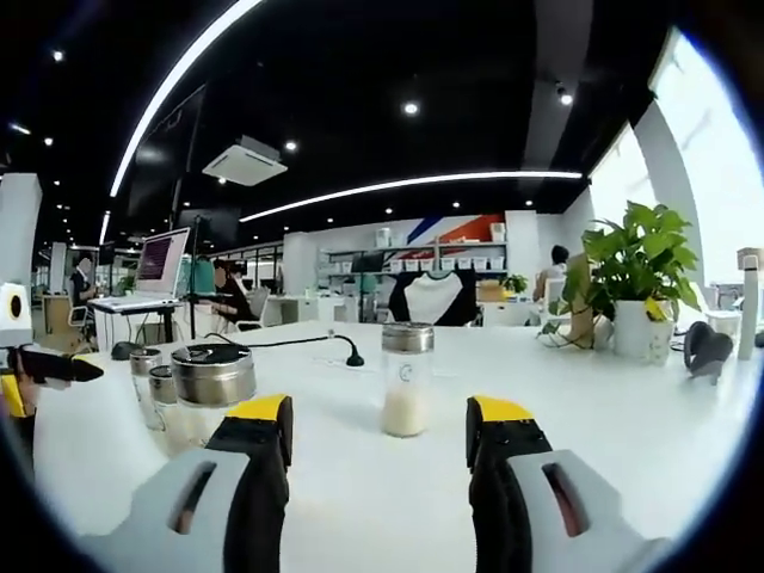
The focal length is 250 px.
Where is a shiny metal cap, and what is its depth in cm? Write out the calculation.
Pixel: (401, 337)
Edge pixels: (382, 337), (433, 337)
Size in the image = 433 - 382 = 51 px
Actual size ≈ 5.1 cm
Distance = focal length · actual size / size in the image = 250 · 5.1 / 51 = 25.0 cm
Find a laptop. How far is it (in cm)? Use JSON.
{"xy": [168, 245], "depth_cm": 64.2}
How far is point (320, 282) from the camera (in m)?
5.635
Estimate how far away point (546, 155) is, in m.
2.826
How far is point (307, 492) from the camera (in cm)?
14.1
